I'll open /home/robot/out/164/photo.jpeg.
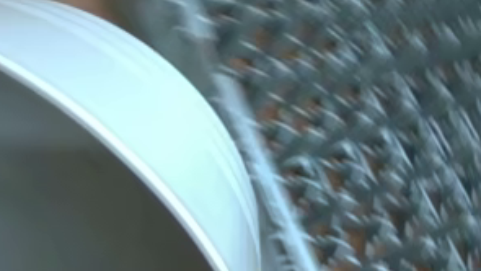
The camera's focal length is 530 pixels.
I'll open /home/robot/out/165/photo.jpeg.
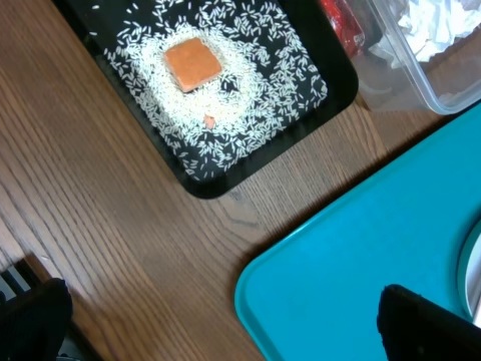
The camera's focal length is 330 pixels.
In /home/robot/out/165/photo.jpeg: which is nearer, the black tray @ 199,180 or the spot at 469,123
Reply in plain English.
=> Out of the black tray @ 199,180 and the spot at 469,123, closest to the camera is the black tray @ 199,180.
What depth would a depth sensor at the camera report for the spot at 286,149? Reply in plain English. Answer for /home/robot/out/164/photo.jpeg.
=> The spot at 286,149 appears at a camera distance of 460 millimeters.
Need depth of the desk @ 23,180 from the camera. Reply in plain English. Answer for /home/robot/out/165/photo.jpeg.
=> The desk @ 23,180 appears at a camera distance of 283 millimeters.
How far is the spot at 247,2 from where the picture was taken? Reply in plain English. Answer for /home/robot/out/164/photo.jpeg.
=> The distance from the camera to the spot at 247,2 is 507 millimeters.
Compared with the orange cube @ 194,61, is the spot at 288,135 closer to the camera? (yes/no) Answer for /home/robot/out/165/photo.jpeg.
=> no
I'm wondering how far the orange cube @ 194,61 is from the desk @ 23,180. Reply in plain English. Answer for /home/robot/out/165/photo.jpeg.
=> From the desk @ 23,180 to the orange cube @ 194,61 it is 187 millimeters.
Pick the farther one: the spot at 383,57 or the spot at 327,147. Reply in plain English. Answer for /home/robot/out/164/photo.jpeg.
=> Measured from the camera, the farther of the spot at 383,57 and the spot at 327,147 is the spot at 383,57.
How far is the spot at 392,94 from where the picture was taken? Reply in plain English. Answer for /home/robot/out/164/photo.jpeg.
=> Relative to the camera, the spot at 392,94 sits at a depth of 545 millimeters.
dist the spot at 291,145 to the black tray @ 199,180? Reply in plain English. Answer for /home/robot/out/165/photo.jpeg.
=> Measured point to point, the spot at 291,145 and the black tray @ 199,180 are 97 millimeters apart.
